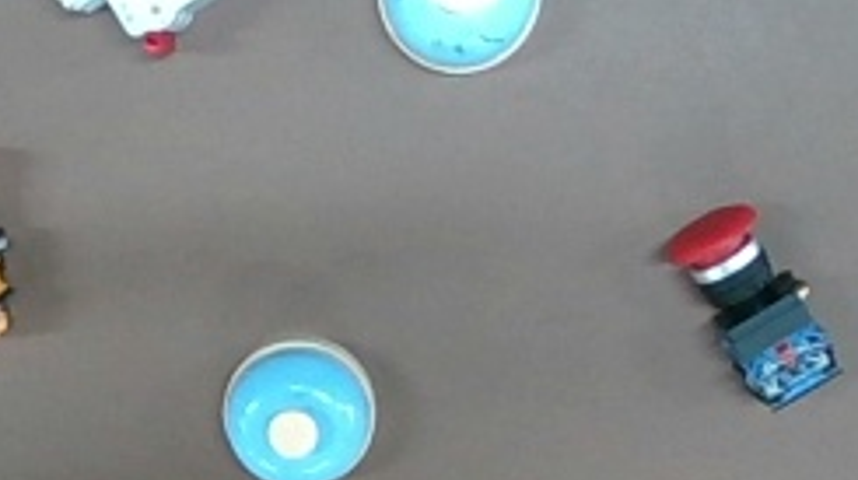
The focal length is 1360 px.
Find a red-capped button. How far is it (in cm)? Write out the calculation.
Pixel: (716, 232)
Edge pixels: (668, 261), (753, 218)
Size in pixels = sqrt((753 - 668)^2 + (261 - 218)^2) = 95 px
True size ≈ 3.6 cm
Distance from the camera = focal length * true size / size in pixels = 1360 * 3.6 / 95 = 51.5 cm
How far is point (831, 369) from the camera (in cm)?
54.0
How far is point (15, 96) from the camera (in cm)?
55.6
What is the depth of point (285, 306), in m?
0.572
